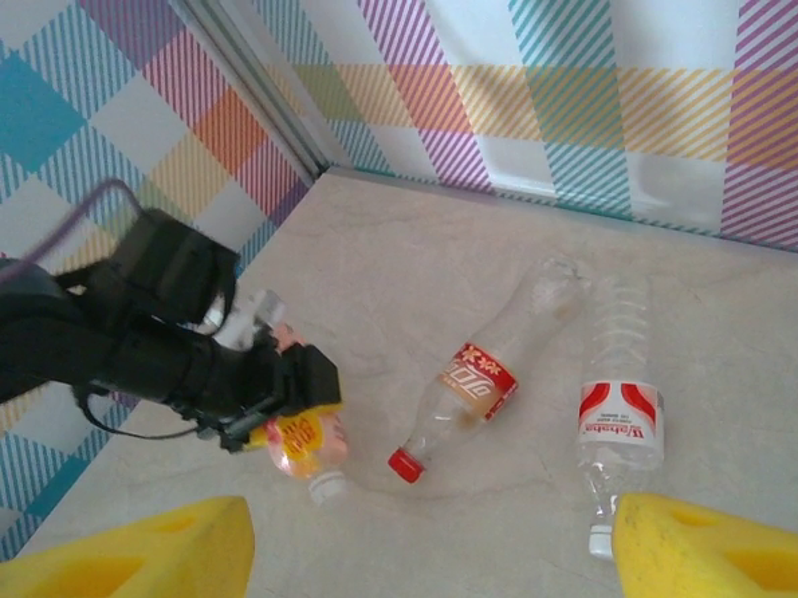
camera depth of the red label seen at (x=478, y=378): 18 inches
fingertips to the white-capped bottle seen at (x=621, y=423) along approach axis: 9 inches
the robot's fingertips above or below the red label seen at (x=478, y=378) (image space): Below
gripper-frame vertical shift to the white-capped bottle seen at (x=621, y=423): 6 inches down
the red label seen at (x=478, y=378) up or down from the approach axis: Down
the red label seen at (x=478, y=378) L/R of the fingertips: Right
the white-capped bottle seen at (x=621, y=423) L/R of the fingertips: Right
